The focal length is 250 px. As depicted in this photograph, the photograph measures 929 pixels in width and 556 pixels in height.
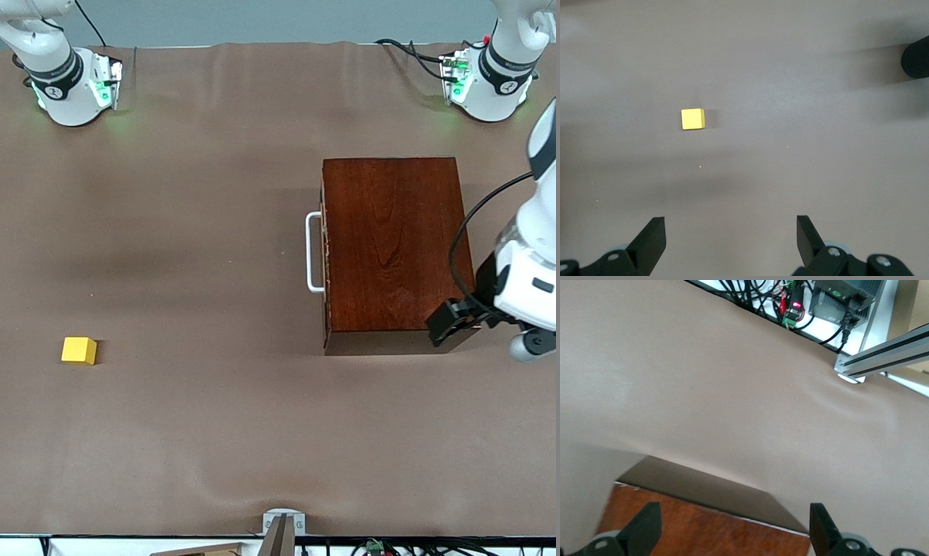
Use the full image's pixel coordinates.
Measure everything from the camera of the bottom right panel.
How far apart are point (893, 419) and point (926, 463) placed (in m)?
0.147

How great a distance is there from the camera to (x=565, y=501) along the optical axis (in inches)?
18.45

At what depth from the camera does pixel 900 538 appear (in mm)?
601

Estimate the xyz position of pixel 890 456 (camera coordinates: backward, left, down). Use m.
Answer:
(-0.600, -0.354, 0.094)

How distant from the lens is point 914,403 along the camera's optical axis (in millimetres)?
616

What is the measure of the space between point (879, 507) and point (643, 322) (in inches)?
26.09

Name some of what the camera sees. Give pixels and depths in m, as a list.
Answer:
- metal bracket (896, 349): 0.415 m

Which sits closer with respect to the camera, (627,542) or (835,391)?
(627,542)

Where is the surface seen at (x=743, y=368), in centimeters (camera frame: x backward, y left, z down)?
(-53.5, 0.2, -10.3)

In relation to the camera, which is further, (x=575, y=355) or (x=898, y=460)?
(x=898, y=460)

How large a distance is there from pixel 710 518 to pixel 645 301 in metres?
0.429

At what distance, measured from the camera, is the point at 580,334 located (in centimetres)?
47.8

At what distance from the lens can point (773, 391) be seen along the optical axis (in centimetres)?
54.6

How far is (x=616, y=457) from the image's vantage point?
1.593 ft

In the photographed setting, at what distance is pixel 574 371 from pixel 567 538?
30.8 cm

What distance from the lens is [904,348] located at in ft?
1.301

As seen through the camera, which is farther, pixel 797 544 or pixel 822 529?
pixel 797 544

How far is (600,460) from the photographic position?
0.480 m
